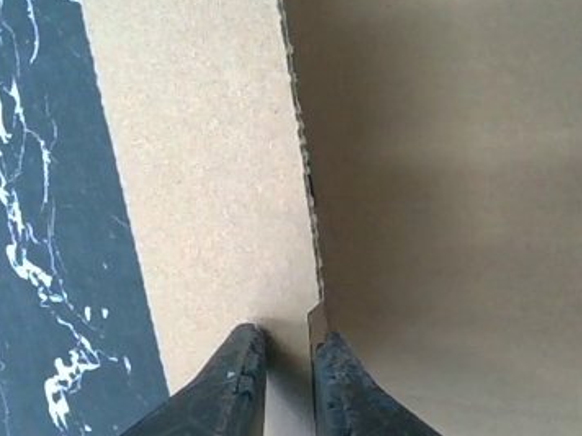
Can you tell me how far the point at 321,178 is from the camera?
21.3cm

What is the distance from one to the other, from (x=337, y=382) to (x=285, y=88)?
67mm

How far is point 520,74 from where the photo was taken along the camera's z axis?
17.1 centimetres

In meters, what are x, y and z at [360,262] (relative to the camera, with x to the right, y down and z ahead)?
(0.021, 0.013, 0.212)

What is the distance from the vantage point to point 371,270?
0.21m

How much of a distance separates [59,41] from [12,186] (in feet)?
0.25

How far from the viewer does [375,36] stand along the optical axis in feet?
0.62

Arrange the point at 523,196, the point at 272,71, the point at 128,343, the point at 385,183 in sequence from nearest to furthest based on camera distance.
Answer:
the point at 272,71, the point at 523,196, the point at 385,183, the point at 128,343

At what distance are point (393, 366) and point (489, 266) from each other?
4.8 centimetres

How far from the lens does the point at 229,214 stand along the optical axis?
0.16 metres

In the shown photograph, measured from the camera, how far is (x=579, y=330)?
0.18 m

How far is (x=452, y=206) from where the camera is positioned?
0.19 m

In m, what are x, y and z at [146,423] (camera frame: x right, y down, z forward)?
(-0.019, 0.027, 0.093)

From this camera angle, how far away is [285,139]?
15.2 centimetres

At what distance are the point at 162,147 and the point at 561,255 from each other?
10.2cm

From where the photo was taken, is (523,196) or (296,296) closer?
(296,296)

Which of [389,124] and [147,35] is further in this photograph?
[389,124]

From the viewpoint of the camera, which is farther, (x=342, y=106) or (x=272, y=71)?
(x=342, y=106)

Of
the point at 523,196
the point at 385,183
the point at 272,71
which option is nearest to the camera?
the point at 272,71

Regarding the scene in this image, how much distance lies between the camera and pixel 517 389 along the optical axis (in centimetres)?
19.3

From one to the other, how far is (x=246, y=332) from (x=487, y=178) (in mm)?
79

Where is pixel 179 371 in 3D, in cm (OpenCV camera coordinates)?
(-3.0, 4.1, 18.6)

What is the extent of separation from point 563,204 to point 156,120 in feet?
0.33
